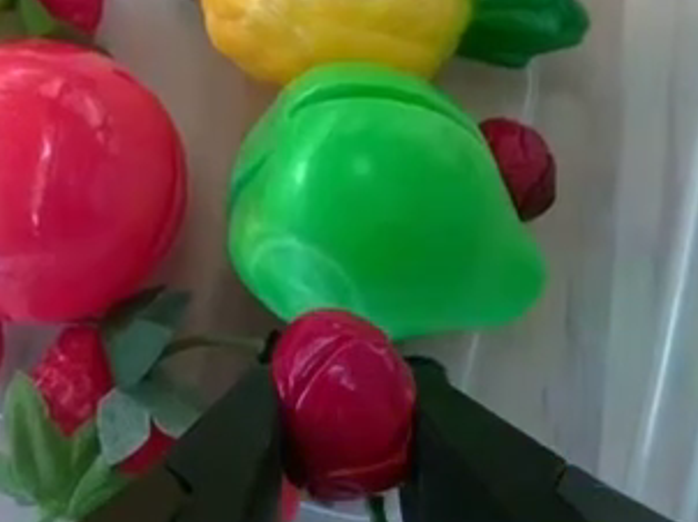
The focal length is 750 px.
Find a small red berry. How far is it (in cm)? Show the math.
Position in the image: (343, 403)
Opposite edges: (331, 313), (362, 498)
Apparent span = √((362 - 331)² + (498 - 313)²) = 188 px
Actual span ≈ 2.3 cm
Depth = focal length · actual span / apparent span = 750 · 2.3 / 188 = 9.2 cm
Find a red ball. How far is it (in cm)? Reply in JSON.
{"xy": [35, 179], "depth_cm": 12.9}
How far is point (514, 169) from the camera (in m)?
0.144
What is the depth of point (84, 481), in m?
0.130
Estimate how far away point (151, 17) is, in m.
0.183
